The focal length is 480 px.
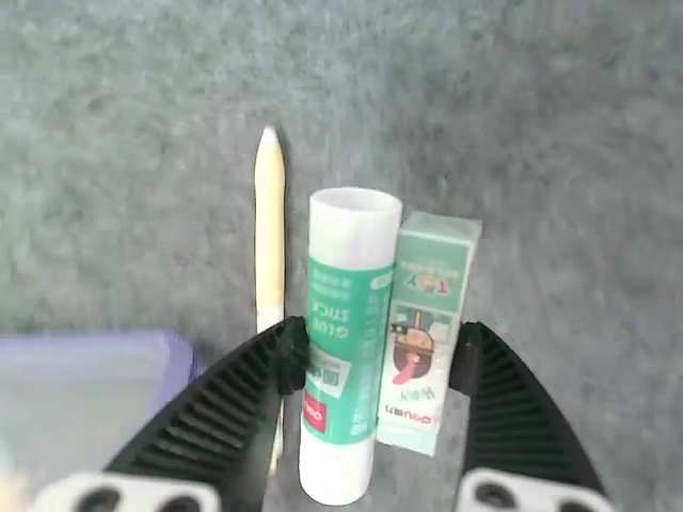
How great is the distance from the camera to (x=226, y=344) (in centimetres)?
20.3

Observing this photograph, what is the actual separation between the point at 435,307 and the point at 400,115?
0.091 meters

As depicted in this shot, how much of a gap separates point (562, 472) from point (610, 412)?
0.145 metres

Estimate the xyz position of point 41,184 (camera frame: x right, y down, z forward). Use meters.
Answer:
(-0.124, -0.029, 0.193)

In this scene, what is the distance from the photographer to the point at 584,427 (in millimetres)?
202

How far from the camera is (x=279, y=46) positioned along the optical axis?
0.576 feet

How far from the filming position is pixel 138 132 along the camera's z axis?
0.609 feet

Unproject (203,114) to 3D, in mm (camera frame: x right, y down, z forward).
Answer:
(-56, -54, 183)

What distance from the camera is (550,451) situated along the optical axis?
0.271 ft

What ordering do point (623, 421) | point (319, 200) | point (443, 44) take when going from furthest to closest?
point (623, 421)
point (443, 44)
point (319, 200)

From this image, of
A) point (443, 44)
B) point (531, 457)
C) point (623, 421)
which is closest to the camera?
point (531, 457)

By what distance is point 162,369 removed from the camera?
8.15 inches

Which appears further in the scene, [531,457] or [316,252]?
[316,252]

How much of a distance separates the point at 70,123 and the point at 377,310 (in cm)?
15.1

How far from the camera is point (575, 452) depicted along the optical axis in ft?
0.268

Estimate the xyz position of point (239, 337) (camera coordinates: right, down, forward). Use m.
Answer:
(-0.047, 0.034, 0.202)

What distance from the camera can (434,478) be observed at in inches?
8.42

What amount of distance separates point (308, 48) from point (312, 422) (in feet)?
0.423

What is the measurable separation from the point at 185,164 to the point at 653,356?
201 mm

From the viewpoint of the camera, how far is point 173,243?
195mm

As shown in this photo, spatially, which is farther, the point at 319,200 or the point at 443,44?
the point at 443,44

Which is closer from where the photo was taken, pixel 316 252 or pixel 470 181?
pixel 316 252

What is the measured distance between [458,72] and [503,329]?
101 millimetres
